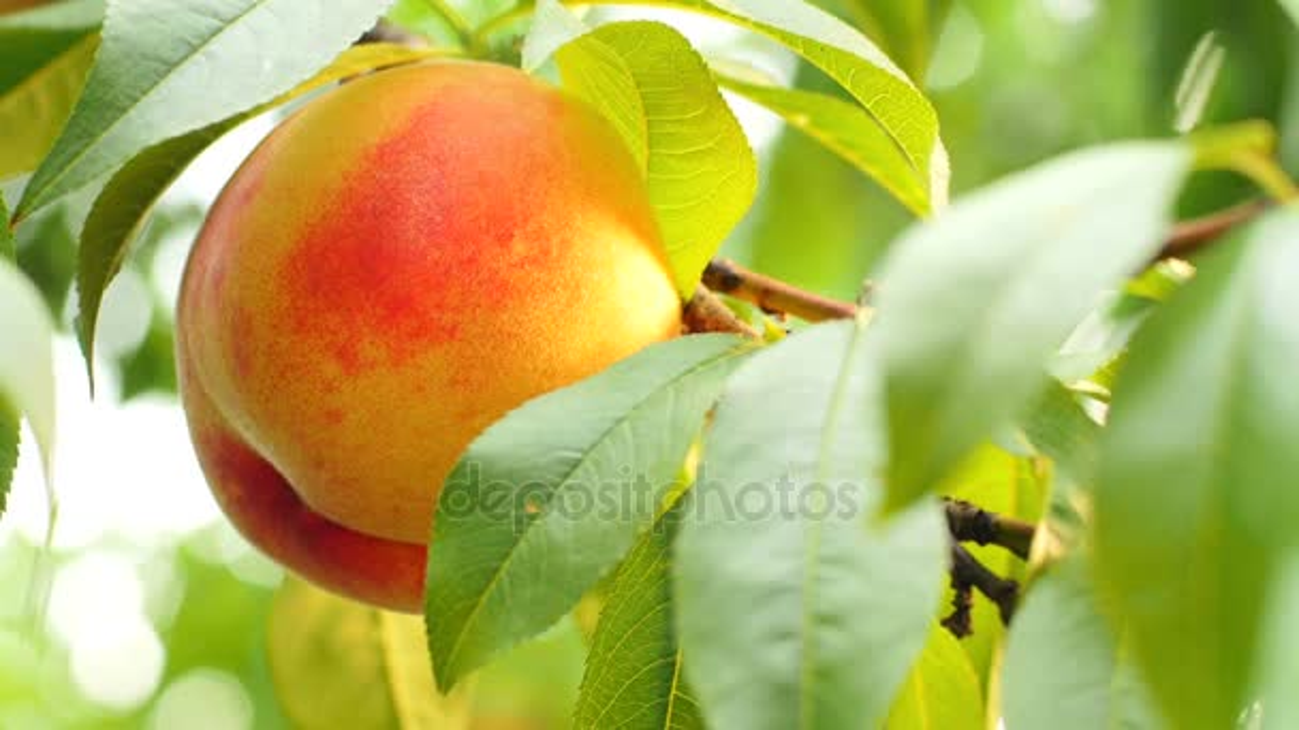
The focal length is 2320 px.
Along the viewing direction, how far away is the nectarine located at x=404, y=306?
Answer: 311 millimetres
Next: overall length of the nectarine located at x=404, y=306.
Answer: 74 millimetres
